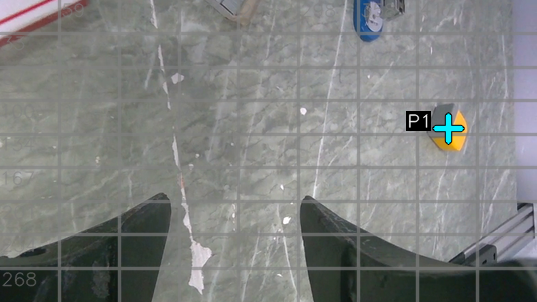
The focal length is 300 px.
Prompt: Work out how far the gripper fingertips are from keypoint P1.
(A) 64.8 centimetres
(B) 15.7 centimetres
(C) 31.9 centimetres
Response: C

